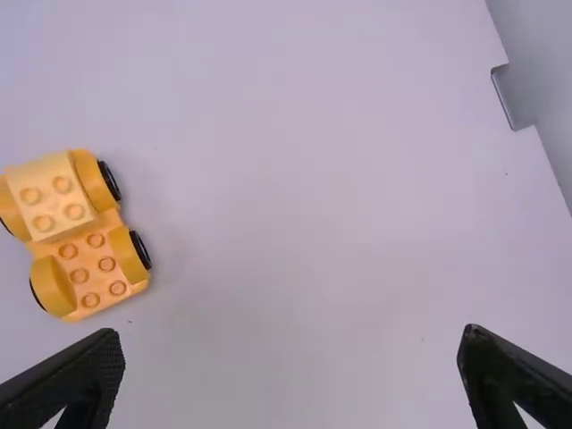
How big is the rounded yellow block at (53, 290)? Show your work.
Actual span: about 3.4 cm
Endpoints: (38, 259), (65, 314)
Apparent span = sqrt((65 - 38)^2 + (314 - 259)^2) = 61 px
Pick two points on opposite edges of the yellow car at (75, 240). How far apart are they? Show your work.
Actual span: about 9.2 cm
Endpoints: (39, 159), (105, 308)
Apparent span = sqrt((105 - 39)^2 + (308 - 159)^2) = 163 px
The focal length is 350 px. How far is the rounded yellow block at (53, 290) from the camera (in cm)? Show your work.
Depth = focal length * actual span / apparent span = 350 * 3.4 / 61 = 19.5 cm
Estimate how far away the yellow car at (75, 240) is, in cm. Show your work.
Depth = focal length * actual span / apparent span = 350 * 9.2 / 163 = 19.8 cm
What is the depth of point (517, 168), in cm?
33.2
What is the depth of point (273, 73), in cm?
27.4
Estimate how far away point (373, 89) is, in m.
0.297
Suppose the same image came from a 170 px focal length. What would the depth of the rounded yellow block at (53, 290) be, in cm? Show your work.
Depth = focal length * actual span / apparent span = 170 * 3.4 / 61 = 9.5 cm
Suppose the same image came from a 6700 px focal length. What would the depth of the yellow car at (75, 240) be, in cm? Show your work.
Depth = focal length * actual span / apparent span = 6700 * 9.2 / 163 = 378.2 cm
